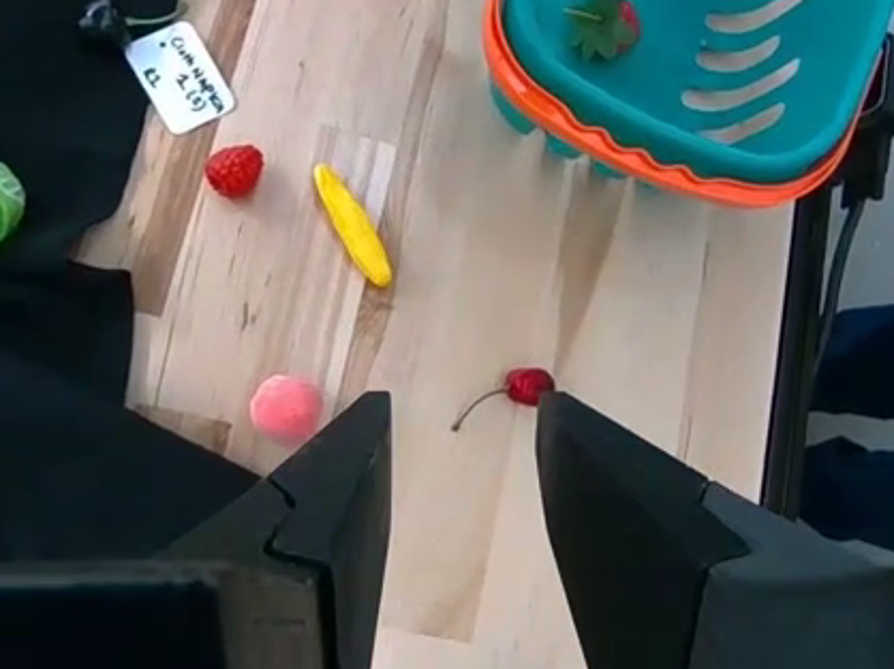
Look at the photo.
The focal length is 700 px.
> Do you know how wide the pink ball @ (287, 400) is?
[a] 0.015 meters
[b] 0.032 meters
[b]
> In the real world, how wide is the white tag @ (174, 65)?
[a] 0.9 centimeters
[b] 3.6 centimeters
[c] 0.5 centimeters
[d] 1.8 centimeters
[b]
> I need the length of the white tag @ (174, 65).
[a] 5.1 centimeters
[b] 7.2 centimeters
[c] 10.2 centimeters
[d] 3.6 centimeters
[a]
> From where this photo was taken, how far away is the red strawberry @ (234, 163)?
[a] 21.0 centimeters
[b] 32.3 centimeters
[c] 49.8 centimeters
[b]
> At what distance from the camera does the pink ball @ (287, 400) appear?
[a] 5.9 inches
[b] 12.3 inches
[b]
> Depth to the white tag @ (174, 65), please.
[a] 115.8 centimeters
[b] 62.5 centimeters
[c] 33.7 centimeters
[c]
